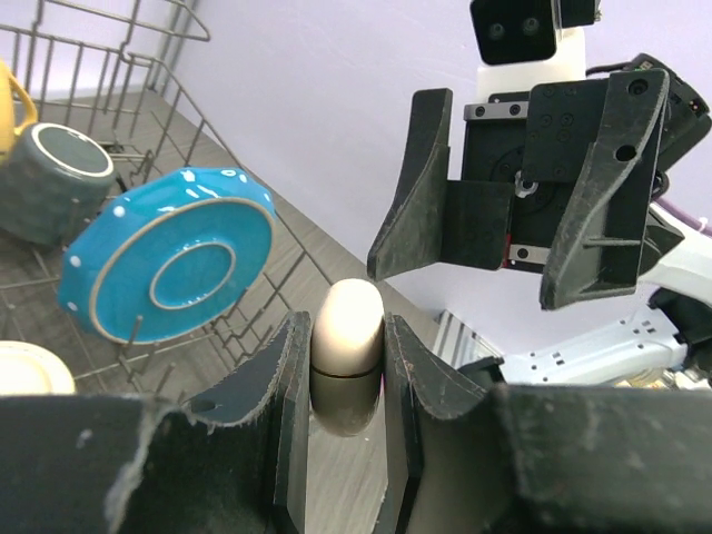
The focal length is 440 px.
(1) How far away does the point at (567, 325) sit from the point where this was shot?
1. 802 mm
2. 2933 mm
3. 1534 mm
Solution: 1. 802 mm
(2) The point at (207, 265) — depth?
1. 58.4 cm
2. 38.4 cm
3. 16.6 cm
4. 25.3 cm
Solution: 2. 38.4 cm
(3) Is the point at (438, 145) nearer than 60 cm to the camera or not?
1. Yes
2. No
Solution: 1. Yes
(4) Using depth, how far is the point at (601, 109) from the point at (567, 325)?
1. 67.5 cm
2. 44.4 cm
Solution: 1. 67.5 cm
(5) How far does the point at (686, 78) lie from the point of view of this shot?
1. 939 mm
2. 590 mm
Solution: 2. 590 mm
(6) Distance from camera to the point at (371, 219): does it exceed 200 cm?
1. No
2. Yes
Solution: 1. No
